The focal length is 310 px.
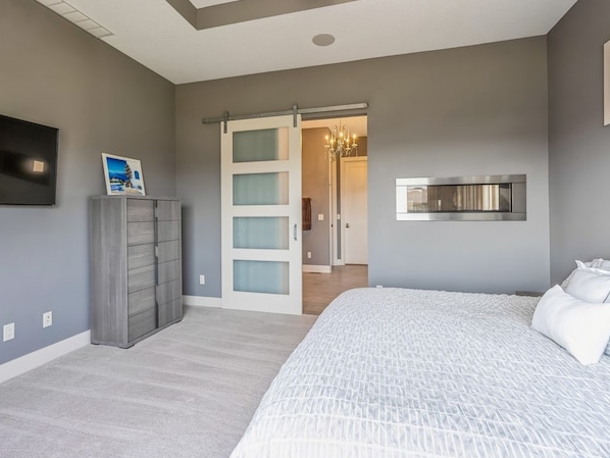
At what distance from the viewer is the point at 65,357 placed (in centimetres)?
256

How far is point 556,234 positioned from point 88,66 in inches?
179

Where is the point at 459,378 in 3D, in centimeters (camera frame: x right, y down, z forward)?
(49, 48, 101)

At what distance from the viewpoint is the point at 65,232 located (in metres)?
2.65

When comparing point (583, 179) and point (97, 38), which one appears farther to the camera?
point (97, 38)

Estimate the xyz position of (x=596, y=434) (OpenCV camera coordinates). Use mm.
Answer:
(706, 497, 777)

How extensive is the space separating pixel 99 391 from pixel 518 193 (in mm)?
3864

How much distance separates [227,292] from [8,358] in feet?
6.82

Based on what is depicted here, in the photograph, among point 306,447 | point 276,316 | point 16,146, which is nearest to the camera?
point 306,447

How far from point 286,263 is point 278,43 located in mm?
2352

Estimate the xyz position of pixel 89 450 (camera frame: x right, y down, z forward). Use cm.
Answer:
(-107, 110, 154)

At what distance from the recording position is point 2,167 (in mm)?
2125

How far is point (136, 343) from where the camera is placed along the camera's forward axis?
2828mm

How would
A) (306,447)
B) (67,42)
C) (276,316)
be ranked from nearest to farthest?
(306,447) < (67,42) < (276,316)

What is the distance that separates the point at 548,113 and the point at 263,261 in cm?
327

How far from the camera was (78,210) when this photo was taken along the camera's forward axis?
277 centimetres

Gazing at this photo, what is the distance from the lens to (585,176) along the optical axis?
7.93 ft

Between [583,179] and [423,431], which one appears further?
[583,179]

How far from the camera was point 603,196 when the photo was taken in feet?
7.25

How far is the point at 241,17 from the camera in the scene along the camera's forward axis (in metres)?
2.69

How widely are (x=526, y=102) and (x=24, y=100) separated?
4301mm

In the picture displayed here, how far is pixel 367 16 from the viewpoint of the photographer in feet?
8.68
